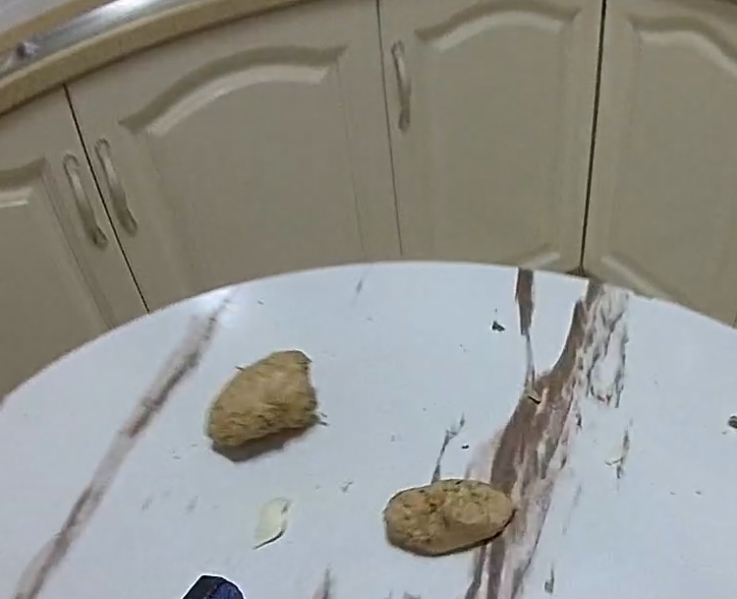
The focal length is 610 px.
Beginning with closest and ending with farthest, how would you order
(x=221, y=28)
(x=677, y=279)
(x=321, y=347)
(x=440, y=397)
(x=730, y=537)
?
(x=730, y=537), (x=440, y=397), (x=321, y=347), (x=221, y=28), (x=677, y=279)

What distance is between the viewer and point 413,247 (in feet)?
3.464

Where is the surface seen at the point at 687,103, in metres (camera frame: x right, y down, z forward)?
(0.499, -0.346, 0.870)

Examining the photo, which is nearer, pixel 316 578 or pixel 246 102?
pixel 316 578

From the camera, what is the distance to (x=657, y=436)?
0.671 feet

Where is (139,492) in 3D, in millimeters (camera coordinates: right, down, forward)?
(-96, 72, 226)

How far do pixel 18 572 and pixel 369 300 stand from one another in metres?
0.203

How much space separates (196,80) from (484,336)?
0.639 m

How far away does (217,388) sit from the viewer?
0.264m

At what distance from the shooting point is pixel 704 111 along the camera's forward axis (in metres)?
0.844

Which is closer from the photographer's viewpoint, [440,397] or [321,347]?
[440,397]

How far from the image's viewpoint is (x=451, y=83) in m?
0.918

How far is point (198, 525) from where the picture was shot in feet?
0.685

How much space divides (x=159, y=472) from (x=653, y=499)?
191mm

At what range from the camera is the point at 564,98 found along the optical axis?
1032 millimetres

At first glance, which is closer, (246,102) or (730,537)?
(730,537)

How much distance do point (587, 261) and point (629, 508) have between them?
3.846 ft

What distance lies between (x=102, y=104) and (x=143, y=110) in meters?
0.057

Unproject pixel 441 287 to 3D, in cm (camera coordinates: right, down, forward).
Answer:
(3.5, -0.6, 29.2)

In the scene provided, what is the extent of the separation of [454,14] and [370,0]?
5.60 inches

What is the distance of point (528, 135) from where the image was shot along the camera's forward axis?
1.038 meters

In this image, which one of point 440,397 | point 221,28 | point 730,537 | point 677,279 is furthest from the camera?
point 677,279

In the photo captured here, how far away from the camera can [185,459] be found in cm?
23.5
